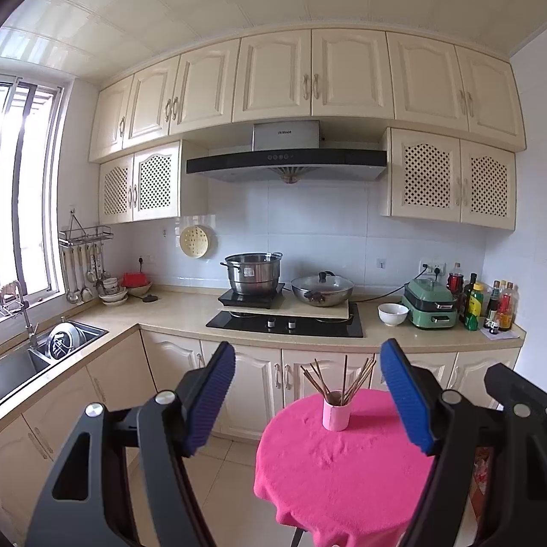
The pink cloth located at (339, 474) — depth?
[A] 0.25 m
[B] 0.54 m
B
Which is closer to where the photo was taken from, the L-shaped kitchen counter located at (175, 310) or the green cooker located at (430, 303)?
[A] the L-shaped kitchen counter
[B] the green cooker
B
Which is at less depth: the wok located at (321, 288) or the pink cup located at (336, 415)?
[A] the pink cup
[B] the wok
A
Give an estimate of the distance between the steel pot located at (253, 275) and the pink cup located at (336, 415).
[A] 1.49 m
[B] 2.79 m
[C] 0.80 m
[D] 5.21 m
C
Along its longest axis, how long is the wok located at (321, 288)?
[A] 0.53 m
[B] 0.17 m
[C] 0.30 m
C
